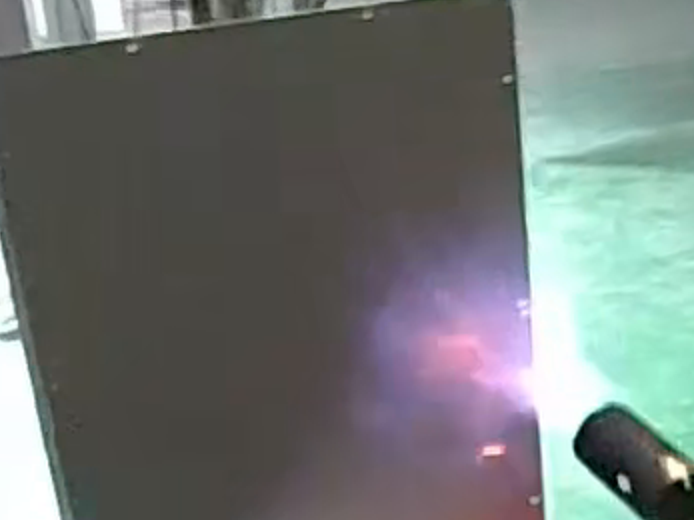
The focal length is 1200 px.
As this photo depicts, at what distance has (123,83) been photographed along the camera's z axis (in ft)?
2.675

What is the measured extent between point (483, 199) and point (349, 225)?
0.328 ft

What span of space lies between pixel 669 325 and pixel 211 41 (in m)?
2.024

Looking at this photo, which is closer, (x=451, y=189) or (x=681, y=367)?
(x=451, y=189)

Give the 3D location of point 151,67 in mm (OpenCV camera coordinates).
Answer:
(-133, -131, 813)

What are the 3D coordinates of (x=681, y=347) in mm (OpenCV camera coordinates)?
(718, 186, 2582)

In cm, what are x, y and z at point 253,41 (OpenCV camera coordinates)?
(-6.4, -15.0, 81.5)

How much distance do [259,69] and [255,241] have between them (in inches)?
4.99

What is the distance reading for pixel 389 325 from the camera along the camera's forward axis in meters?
0.893

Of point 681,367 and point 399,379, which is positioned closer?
point 399,379

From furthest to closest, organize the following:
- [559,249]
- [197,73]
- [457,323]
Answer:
[559,249], [457,323], [197,73]

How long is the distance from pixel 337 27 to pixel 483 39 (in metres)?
0.105

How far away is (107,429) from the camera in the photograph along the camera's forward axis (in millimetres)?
916

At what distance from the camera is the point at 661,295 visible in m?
2.729

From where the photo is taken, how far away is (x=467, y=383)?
0.915 metres

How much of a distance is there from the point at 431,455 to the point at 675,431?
5.102ft

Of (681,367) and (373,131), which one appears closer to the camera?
(373,131)

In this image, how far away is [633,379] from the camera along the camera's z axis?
2.487 m

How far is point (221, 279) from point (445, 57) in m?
0.228

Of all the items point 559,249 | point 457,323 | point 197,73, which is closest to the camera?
point 197,73

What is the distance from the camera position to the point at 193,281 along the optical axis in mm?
880

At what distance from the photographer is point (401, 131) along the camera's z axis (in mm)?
847

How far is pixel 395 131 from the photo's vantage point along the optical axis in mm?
847
